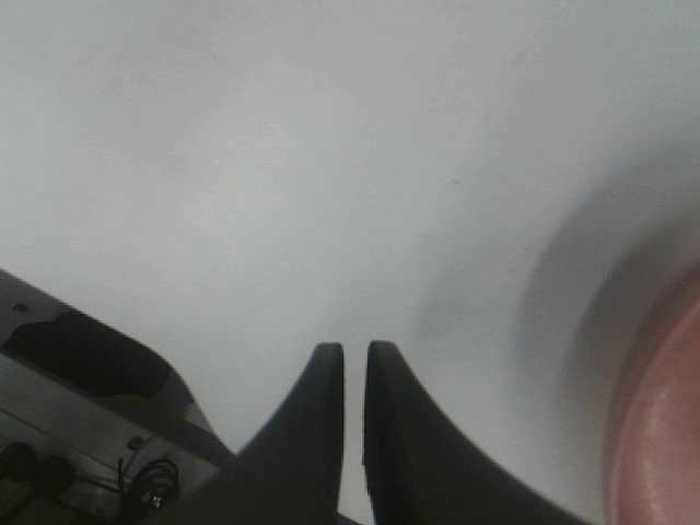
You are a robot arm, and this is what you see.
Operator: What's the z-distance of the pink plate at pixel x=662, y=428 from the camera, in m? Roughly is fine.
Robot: 0.21 meters
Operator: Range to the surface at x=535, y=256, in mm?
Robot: 208 millimeters
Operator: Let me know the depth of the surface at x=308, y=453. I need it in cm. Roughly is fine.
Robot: 8 centimeters
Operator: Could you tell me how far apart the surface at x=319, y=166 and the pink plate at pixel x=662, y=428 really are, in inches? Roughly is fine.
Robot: 6 inches
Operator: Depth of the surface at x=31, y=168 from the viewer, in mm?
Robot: 218 millimeters
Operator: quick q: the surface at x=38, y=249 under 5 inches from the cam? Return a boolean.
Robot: False
